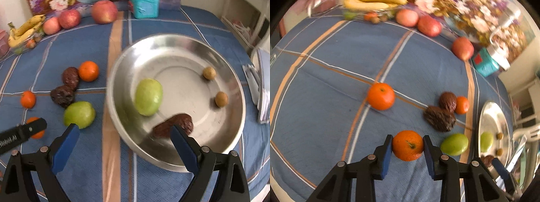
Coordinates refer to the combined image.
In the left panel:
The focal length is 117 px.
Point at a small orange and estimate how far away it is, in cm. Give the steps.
Position in the image: (88, 71)
Edge pixels: (78, 73), (99, 69)
Size in pixels = sqrt((99 - 78)^2 + (73 - 69)^2) = 21 px
True size: about 3.6 cm
Distance = focal length * true size / size in pixels = 117 * 3.6 / 21 = 20.1 cm
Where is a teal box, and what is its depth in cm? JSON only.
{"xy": [144, 4], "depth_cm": 24.7}
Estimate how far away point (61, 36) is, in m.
0.295
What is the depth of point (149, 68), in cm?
19.9
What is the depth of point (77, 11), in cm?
29.2
